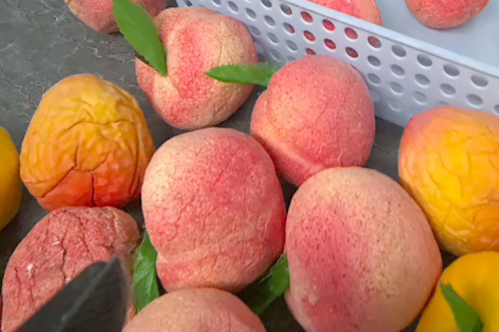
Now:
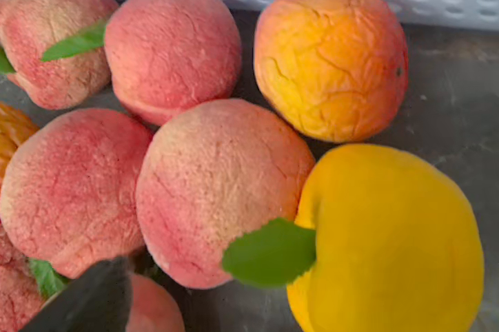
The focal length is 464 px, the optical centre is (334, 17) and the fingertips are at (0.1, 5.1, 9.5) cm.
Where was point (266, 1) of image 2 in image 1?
[401, 108]
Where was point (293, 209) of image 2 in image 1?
[431, 293]
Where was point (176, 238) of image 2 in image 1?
[340, 273]
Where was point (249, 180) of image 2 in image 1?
[410, 247]
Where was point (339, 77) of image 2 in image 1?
out of view
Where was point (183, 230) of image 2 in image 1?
[350, 267]
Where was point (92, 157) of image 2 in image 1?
[251, 173]
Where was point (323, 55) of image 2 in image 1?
[494, 163]
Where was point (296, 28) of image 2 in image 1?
[470, 133]
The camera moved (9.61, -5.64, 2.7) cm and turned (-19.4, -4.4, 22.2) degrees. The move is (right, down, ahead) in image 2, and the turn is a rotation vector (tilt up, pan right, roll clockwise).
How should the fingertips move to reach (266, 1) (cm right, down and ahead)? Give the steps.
In image 1: (401, 108)
Lens distortion: small
Corrected for the turn = (401, 108) rotated by (19.4, 4.4, -22.2) degrees = (437, -86)
Shift in x = 437 - 266 = 171 px
Pixels from centre = 437 - 334 = 103 px
Depth = (focal length · move right - pixels from centre · move ahead) / shift = (464 · 9.61 - 103 · 2.7) / 171 = (4459.04 - 278.1) / 171 = 4180.94 / 171 = 24.4 cm
Right of the camera = (x - centre x) · depth / focal length = (266 - 334) · 24.4 / 464 = -3.6 cm
Down from the camera = (y - centre y) · depth / focal length = (1 - 17) · 24.4 / 464 = -0.8 cm
Offset = (right, down, depth) - fingertips = (-3.6, -0.8, 24.4) - (0.1, 5.1, 9.5) = (-3.7, -5.9, 14.9) cm
Between the fingers? no
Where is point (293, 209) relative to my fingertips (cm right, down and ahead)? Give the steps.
In image 1: (431, 293)
Lens distortion: small
Corrected for the turn = (431, 293) rotated by (19.4, 4.4, -22.2) degrees = (516, 61)
Shift in x = 516 - 293 = 223 px
Pixels from centre = 516 - 334 = 182 px
Depth = (focal length · move right - pixels from centre · move ahead) / shift = (464 · 9.61 - 182 · 2.7) / 223 = (4459.04 - 491.4) / 223 = 3967.64 / 223 = 17.8 cm
Right of the camera ≈ -1.6 cm
Down from the camera ≈ 6.9 cm
Offset = (right, down, depth) - fingertips = (-1.6, 6.9, 17.8) - (0.1, 5.1, 9.5) = (-1.7, 1.8, 8.3) cm
Between the fingers? no
